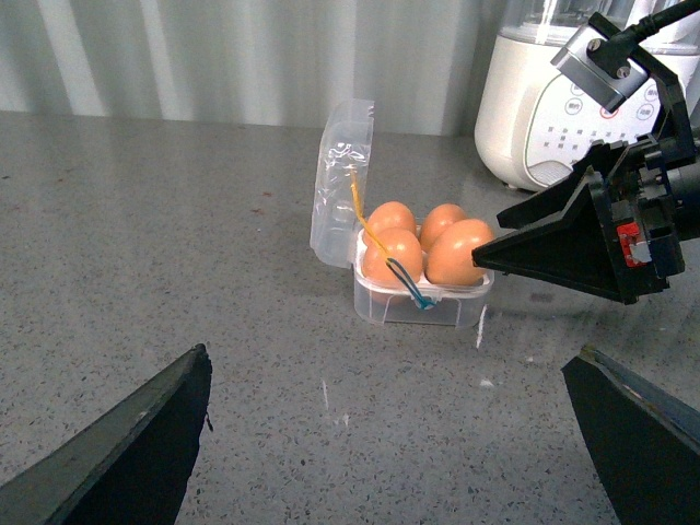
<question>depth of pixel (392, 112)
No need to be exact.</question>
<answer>73 centimetres from the camera.</answer>
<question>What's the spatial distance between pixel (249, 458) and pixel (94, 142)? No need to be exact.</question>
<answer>Roughly 59 centimetres.</answer>
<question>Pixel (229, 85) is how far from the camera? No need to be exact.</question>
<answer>Roughly 71 centimetres from the viewpoint.</answer>
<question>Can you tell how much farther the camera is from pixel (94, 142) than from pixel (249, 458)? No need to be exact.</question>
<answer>Pixel (94, 142) sits 41 centimetres further back.</answer>
